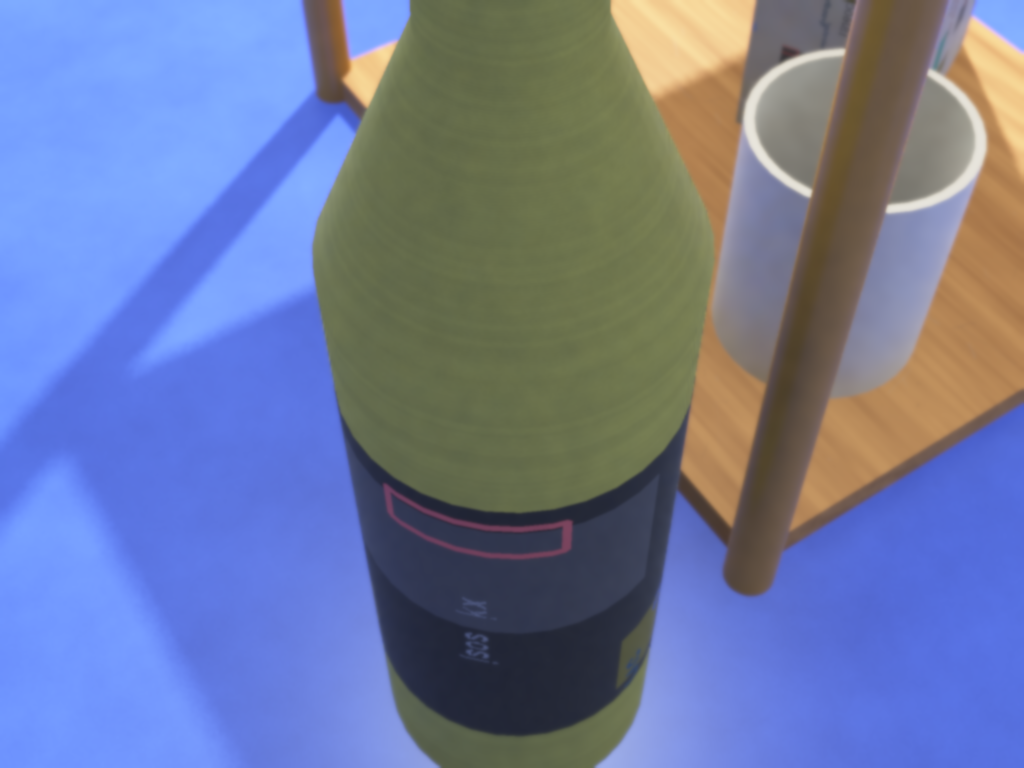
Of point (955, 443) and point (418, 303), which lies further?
point (955, 443)

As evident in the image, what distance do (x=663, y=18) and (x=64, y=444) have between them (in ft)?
0.98

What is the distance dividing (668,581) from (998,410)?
12.9 centimetres

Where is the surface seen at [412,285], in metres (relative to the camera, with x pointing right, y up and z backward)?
(-0.017, 0.017, -0.227)

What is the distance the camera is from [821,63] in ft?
1.38

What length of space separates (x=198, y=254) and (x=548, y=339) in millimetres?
307

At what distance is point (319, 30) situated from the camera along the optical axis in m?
0.53

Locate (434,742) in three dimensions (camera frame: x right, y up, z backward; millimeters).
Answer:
(-21, -99, -372)

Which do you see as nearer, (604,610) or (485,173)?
(485,173)

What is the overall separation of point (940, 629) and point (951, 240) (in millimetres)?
118

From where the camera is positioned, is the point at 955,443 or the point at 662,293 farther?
the point at 955,443

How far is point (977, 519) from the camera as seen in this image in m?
0.43

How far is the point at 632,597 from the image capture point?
31.2 centimetres

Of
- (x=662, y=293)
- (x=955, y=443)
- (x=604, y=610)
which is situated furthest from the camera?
(x=955, y=443)

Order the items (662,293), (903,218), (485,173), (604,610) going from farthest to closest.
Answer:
(903,218), (604,610), (662,293), (485,173)

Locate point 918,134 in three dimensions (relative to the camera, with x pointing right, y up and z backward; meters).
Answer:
(0.129, 0.079, -0.428)

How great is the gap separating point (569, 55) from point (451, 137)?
2.2cm

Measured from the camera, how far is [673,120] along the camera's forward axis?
0.53 meters

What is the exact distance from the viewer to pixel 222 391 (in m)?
0.47

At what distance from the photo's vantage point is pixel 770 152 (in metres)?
0.44

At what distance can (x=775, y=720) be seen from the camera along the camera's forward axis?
0.39m

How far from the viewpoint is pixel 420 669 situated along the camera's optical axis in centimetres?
33.7

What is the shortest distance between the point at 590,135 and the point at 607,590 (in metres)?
0.12
